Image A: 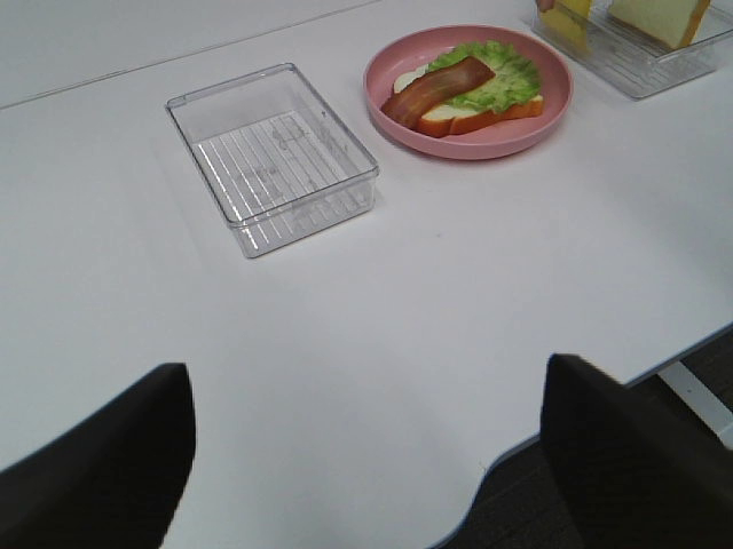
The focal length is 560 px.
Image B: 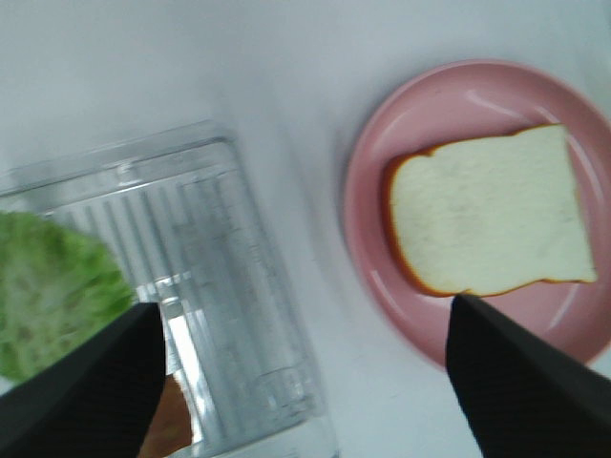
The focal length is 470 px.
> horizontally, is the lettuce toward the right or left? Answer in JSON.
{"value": "left"}
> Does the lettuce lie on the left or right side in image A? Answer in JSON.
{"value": "right"}
